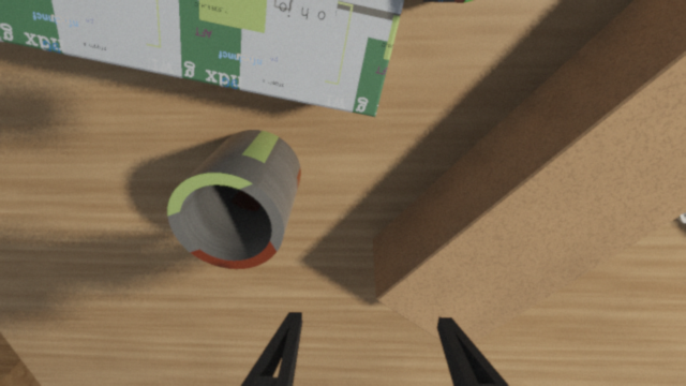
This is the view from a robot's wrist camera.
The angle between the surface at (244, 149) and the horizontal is 89°.
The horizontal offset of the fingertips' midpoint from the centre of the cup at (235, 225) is 58 mm.
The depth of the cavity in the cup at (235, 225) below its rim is 48 mm.
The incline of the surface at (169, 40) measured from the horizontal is 0°.
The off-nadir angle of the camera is 29°.
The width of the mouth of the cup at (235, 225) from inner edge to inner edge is 37 mm.
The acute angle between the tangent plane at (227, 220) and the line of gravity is 1°.
